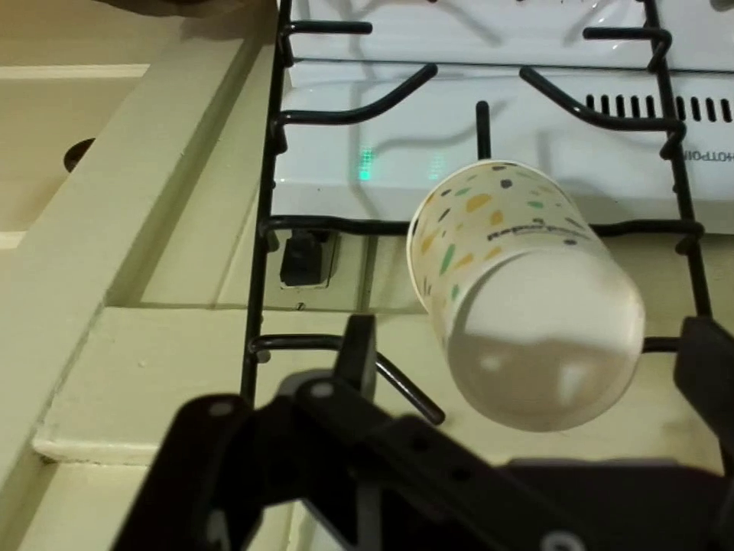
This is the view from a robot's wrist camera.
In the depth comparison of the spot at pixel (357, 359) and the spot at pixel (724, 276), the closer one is the spot at pixel (357, 359).
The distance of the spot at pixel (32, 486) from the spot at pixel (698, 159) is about 458 mm.
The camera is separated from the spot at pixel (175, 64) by 619 mm.
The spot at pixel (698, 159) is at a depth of 373 mm.
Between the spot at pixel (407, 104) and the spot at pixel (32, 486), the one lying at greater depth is the spot at pixel (407, 104).
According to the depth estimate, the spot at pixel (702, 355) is 138 mm from the camera.
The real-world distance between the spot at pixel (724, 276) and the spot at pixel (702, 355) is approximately 288 mm.
